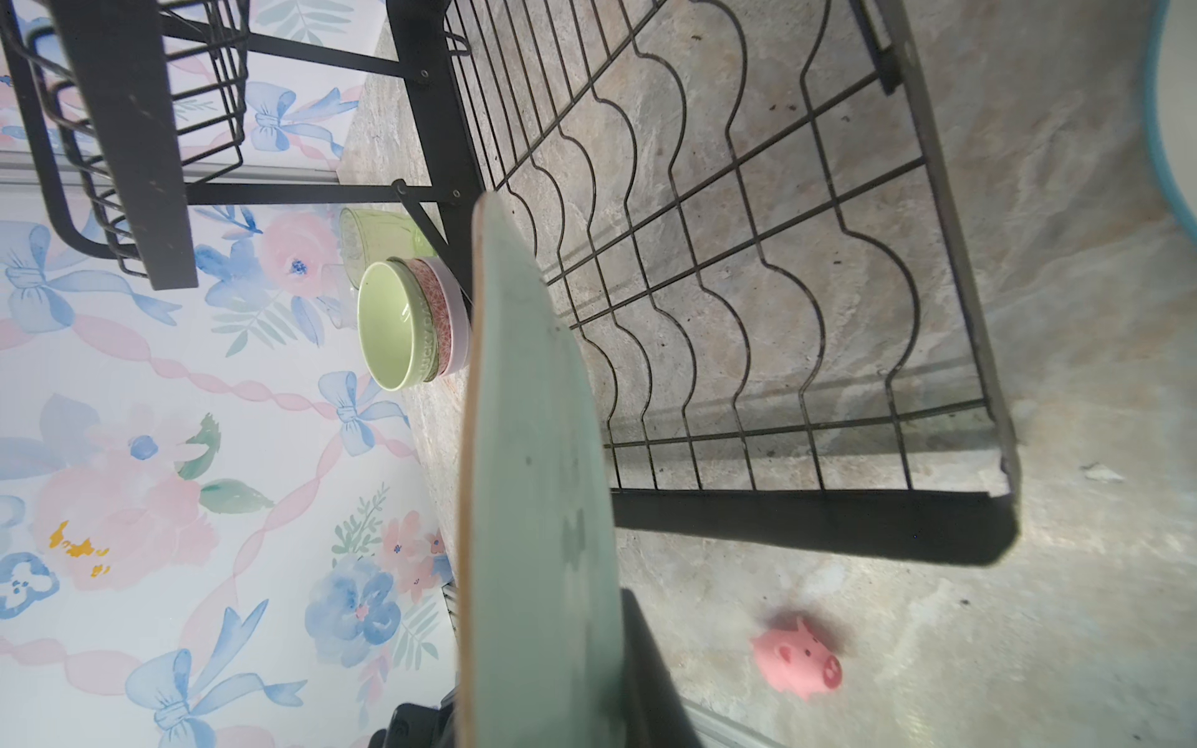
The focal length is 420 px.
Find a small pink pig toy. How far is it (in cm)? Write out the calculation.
Location: (798, 655)
Opposite edges: (766, 681), (826, 644)
Size in the image = √((826 − 766)² + (681 − 644)²) = 70 px
Actual size ≈ 4.3 cm
Distance from the camera = focal length × actual size ÷ size in the image = 420 × 4.3 ÷ 70 = 25.8 cm
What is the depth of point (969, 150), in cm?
16.3
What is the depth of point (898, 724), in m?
0.228
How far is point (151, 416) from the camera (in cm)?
57.4
